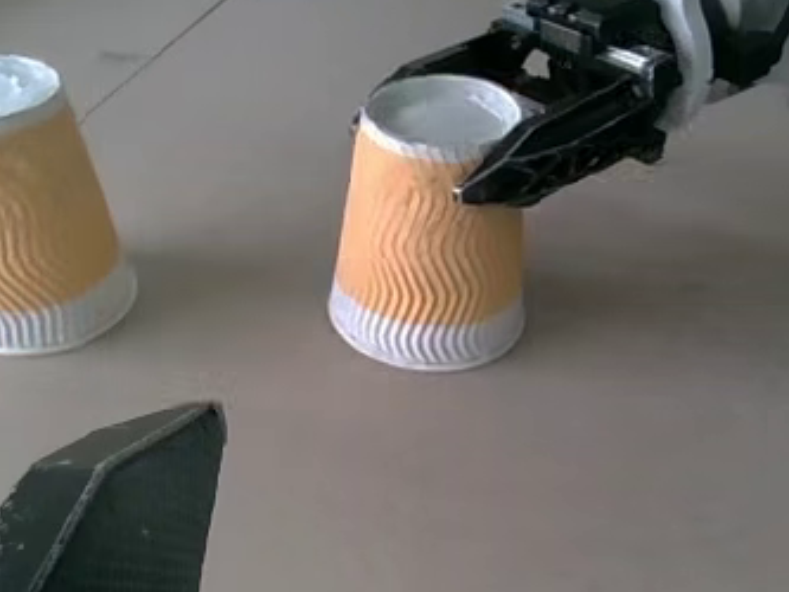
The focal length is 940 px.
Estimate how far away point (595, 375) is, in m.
0.336
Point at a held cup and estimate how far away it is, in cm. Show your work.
Pixel: (427, 226)
Edge pixels: (423, 370), (437, 75)
Size in the image = sqrt((437 - 423)^2 + (370 - 75)^2) = 295 px
Real size: about 10.1 cm
Depth = focal length * real size / size in the image = 940 * 10.1 / 295 = 32.2 cm
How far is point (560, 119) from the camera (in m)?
0.288
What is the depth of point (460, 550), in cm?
27.4
